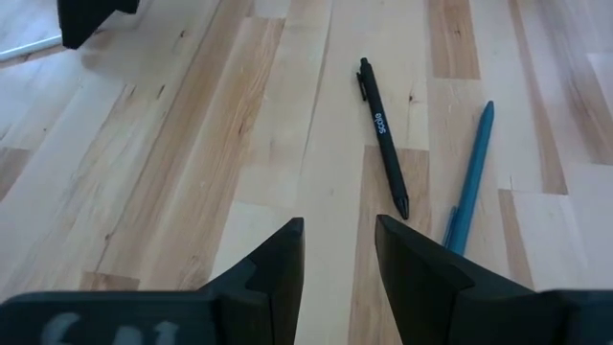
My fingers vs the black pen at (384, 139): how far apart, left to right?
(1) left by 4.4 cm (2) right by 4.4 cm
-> 2
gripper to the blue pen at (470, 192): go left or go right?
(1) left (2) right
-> 2
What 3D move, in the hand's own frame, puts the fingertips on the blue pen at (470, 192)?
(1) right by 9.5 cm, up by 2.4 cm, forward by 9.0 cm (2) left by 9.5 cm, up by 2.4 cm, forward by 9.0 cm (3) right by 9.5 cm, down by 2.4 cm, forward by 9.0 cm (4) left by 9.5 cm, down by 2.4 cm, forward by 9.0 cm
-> 3
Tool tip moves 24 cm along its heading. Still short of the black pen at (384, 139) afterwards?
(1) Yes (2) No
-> 2
